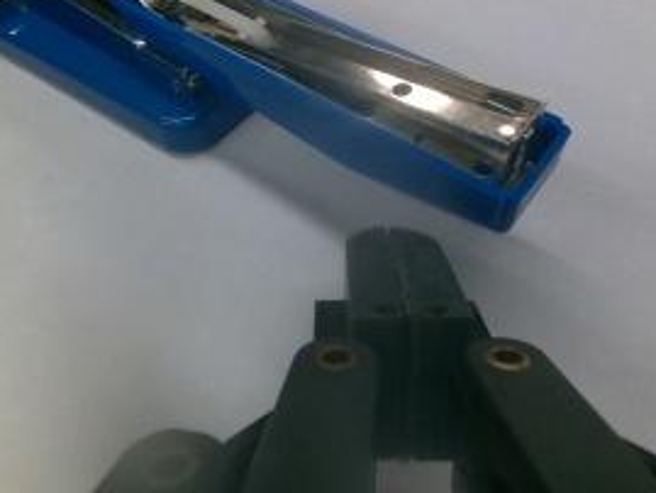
The camera's distance to point (x=479, y=86) comes out to 101 millimeters.
The camera's distance to point (x=13, y=220) comes out to 138 millimeters.
The camera's distance to point (x=32, y=389) comes out to 115 millimeters.
The camera's distance to point (x=398, y=133) comes out to 106 millimeters.
The camera's distance to point (x=471, y=274) comes out to 124 millimeters.
The camera's distance to point (x=652, y=284) comes out to 121 millimeters.
Point (x=471, y=274) lies at a distance from point (x=652, y=284) of about 41 millimeters.
Measured from the camera, point (x=581, y=194) is 135 millimeters away.
